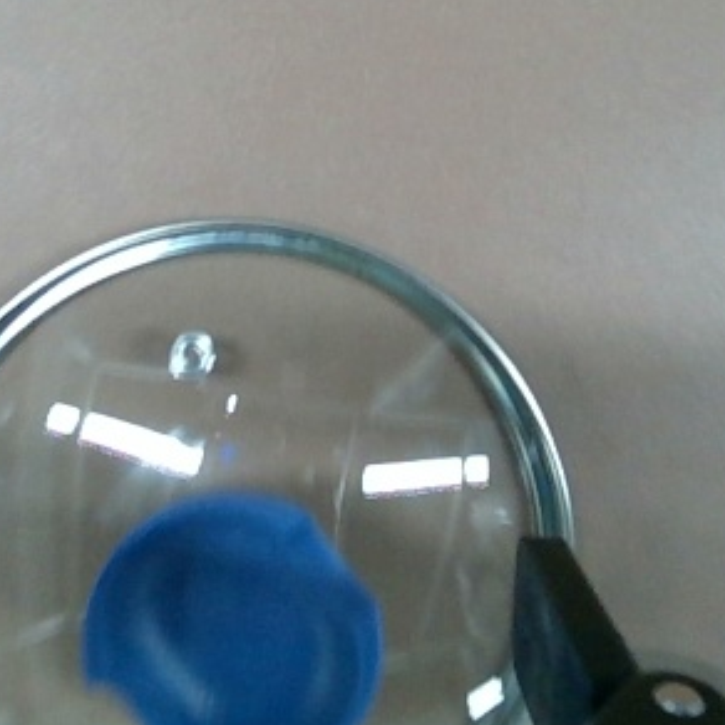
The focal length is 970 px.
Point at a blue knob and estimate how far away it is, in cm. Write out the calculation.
Position in the image: (229, 636)
Edges: (135, 718), (344, 558)
Span in pixels = sqrt((344 - 135)^2 + (718 - 558)^2) = 263 px
Real span: about 5.2 cm
Depth = focal length * real span / span in pixels = 970 * 5.2 / 263 = 19.2 cm
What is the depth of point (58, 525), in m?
0.24
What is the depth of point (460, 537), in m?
0.25
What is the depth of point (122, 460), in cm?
24.3
